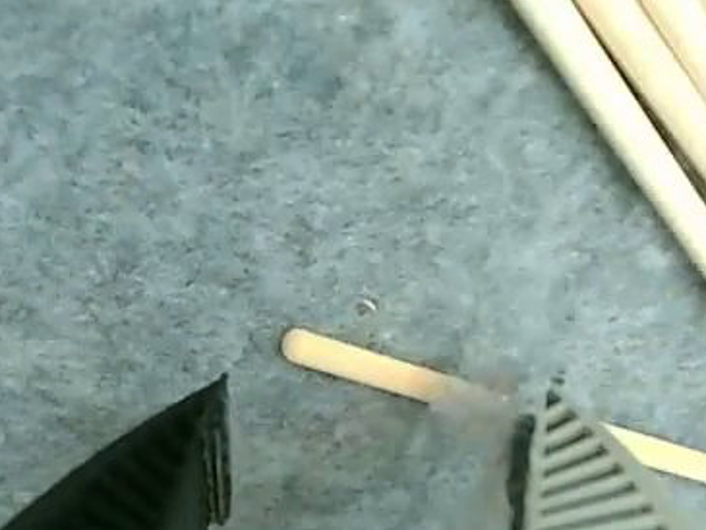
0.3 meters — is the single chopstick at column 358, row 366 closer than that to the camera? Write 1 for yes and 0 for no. 1
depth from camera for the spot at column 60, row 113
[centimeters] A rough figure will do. 12 centimeters.
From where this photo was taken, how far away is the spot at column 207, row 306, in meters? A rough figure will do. 0.14 meters.
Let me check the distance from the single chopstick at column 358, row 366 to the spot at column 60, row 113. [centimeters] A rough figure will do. 6 centimeters.
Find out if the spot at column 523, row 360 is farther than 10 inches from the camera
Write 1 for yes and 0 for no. 0
